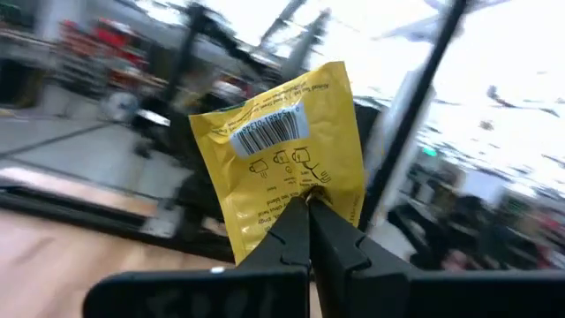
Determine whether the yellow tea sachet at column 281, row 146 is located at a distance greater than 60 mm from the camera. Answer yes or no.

Yes

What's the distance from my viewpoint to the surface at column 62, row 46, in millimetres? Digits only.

3861

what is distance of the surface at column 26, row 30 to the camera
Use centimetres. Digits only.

361.5

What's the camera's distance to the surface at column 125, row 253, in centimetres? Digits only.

49.8

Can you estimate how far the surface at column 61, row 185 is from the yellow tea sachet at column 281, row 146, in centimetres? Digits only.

69.5

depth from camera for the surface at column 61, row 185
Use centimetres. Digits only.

60.8

